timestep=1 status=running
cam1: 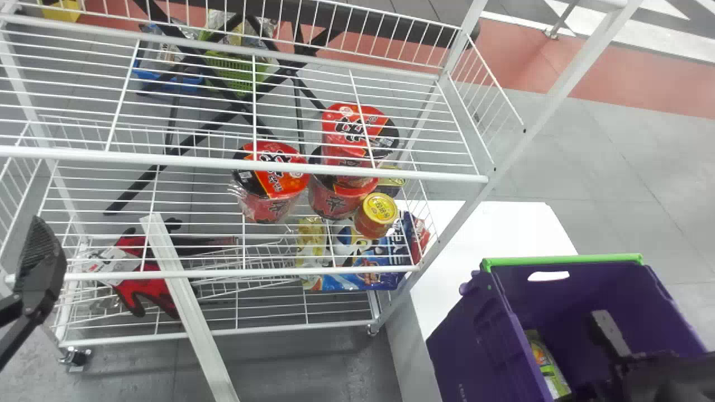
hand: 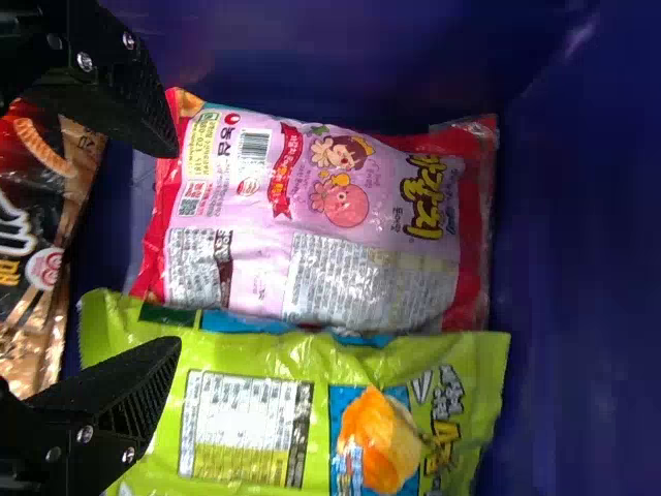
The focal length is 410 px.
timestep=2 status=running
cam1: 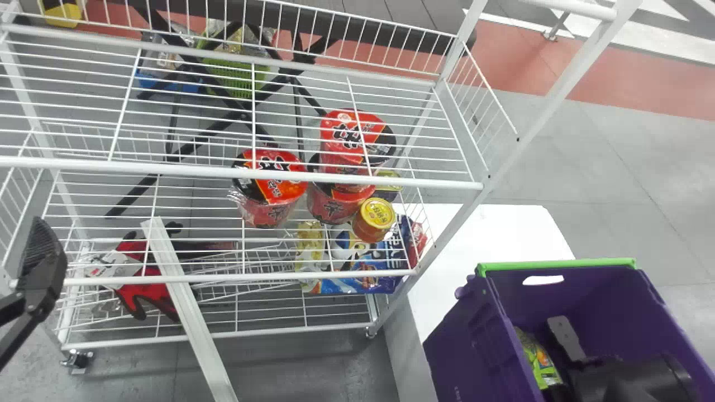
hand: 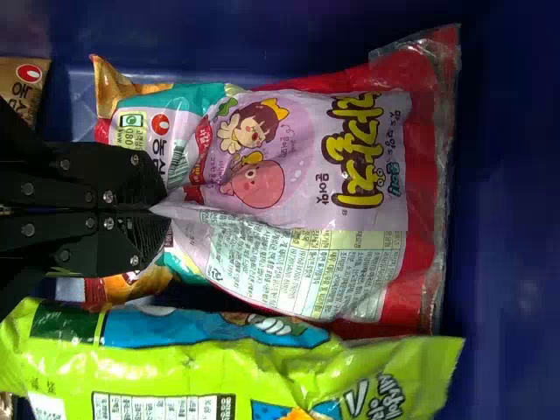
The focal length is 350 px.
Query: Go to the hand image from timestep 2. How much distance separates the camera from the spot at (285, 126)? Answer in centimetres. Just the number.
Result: 16.6
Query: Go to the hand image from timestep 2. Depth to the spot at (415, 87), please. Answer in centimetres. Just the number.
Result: 17.9
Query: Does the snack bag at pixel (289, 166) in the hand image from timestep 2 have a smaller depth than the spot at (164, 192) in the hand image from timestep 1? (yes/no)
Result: Yes
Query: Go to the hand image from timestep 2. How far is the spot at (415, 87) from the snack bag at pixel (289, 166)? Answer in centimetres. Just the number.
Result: 8.3
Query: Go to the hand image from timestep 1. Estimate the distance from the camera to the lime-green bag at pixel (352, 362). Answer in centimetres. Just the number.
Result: 21.1
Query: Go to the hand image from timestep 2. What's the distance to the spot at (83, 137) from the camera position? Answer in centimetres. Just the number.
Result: 24.5
